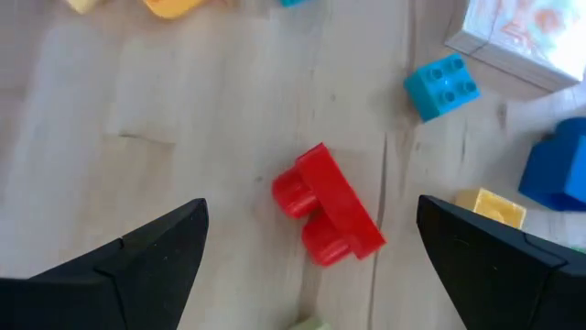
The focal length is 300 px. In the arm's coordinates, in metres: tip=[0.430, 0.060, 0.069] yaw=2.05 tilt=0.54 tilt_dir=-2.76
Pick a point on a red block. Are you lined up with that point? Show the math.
Red block: at (312, 189)
Where the gripper would land: (305, 214)
Gap right in the image: about 0.003 m
Gap up in the image: about 0.013 m
Image right, in the arm's axes = (cos(yaw), sin(yaw)) = (cos(2.05), sin(2.05)) = (-0.461, 0.887)
Image up, in the arm's axes = (-sin(yaw), cos(yaw)) = (-0.887, -0.461)
Move = gap right * image right + gap up * image up = 0.003 * (-0.461, 0.887) + 0.013 * (-0.887, -0.461) = (-0.013, -0.003) m
New position = tip + move = (0.430, 0.060) + (-0.013, -0.003) = (0.417, 0.057) m
Distance to move = sqrt((-0.013)^2 + (-0.003)^2) = 0.013 m
Lined up (within 0.02 m)? 0.013 < 0.02, so yes
